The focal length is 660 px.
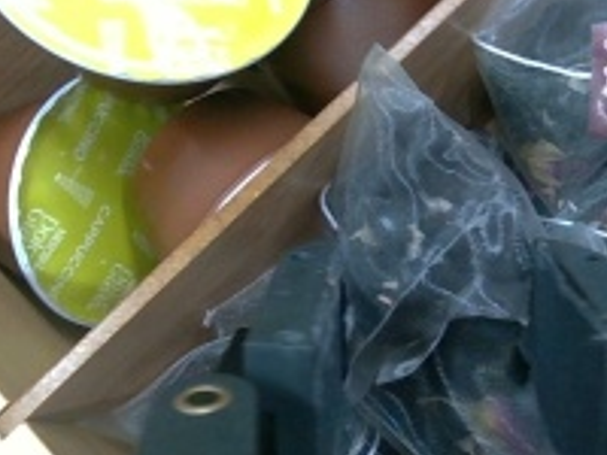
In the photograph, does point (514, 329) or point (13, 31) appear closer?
point (514, 329)

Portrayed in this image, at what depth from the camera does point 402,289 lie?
8.4 centimetres

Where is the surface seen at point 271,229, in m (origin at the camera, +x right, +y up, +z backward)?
(-0.005, 0.000, -0.107)

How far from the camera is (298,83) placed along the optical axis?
0.132 m

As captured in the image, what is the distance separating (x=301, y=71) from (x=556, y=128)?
0.050m

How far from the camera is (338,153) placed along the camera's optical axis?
105mm

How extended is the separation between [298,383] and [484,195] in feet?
0.113

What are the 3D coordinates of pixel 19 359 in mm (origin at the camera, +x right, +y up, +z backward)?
(-44, -21, -108)

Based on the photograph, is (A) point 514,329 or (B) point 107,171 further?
(B) point 107,171

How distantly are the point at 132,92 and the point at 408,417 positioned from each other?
0.072m

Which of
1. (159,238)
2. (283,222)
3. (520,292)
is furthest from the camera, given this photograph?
(159,238)

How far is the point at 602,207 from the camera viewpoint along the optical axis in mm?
113

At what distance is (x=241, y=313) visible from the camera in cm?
11.2

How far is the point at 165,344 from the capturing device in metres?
0.106

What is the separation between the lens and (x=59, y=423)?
0.318 feet

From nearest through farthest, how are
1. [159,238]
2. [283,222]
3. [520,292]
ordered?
1. [520,292]
2. [283,222]
3. [159,238]

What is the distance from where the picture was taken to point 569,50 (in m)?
0.112

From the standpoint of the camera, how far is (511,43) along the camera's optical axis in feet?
0.368

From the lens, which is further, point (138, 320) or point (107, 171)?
point (107, 171)

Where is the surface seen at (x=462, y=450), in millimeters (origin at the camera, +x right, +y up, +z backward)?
(24, -33, -95)

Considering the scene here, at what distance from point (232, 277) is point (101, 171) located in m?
0.042

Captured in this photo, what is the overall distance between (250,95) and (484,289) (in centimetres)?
6.6

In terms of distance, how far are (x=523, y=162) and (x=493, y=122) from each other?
13 mm
